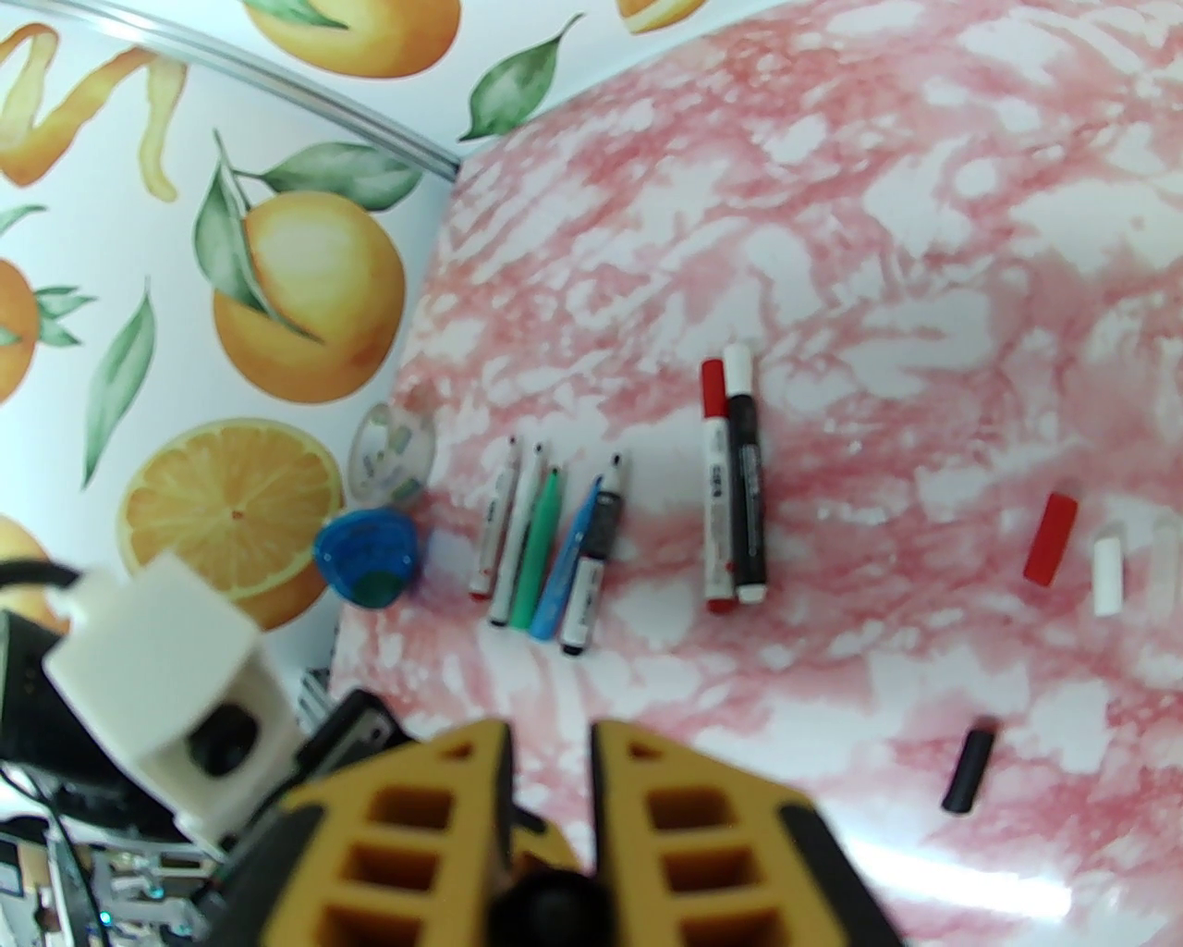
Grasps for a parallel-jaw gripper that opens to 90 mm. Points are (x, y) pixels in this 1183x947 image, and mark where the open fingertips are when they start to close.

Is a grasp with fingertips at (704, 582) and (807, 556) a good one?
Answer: No

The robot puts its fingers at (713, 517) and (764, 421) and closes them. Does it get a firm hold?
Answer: No

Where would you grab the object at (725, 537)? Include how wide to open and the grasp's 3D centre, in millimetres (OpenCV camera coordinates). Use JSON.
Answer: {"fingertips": [[684, 489], [804, 481]], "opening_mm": 78, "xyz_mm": [101, 21, 325]}

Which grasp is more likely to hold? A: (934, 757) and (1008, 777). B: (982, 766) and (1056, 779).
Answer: A

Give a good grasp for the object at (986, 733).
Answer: [[935, 762], [1007, 775]]

